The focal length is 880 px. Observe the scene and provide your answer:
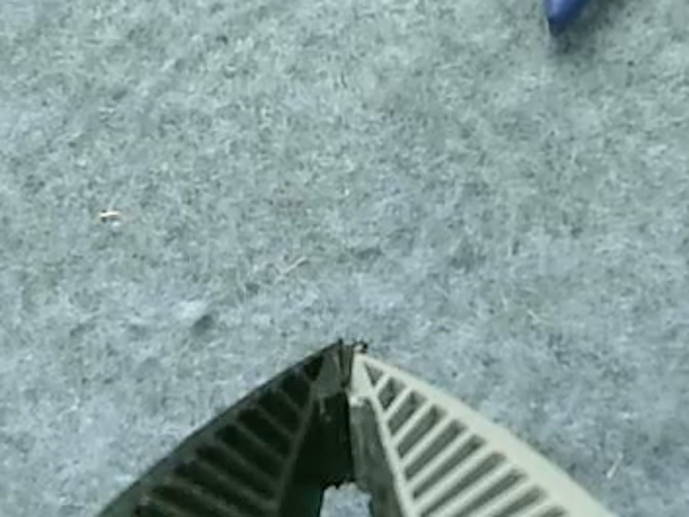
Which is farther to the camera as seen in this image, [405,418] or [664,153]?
[664,153]

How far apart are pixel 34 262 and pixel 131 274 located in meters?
0.020

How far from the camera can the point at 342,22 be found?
0.148 meters

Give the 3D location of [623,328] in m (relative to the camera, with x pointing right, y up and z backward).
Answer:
(0.042, -0.011, -0.131)

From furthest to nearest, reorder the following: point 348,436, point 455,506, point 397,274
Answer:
point 397,274
point 348,436
point 455,506

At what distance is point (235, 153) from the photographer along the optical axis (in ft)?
0.502

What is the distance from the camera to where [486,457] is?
99 millimetres

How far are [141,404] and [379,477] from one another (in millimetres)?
64

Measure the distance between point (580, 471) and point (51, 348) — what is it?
94 millimetres

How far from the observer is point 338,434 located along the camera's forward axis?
0.120 metres

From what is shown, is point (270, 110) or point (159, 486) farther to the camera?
point (270, 110)

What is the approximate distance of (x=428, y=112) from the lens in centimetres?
14.3

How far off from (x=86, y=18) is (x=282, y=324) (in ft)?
0.222

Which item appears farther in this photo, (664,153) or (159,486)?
(664,153)

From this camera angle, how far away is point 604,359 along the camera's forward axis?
0.131 metres

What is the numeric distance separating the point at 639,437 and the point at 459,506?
4.8 cm

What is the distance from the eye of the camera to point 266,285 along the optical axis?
5.89 inches

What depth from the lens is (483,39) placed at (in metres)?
0.141

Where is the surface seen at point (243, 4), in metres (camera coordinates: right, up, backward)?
(-0.018, 0.044, -0.154)

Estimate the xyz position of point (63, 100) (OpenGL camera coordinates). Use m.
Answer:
(-0.051, 0.029, -0.164)

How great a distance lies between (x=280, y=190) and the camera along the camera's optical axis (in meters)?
0.150

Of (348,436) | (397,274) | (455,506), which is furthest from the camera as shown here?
(397,274)
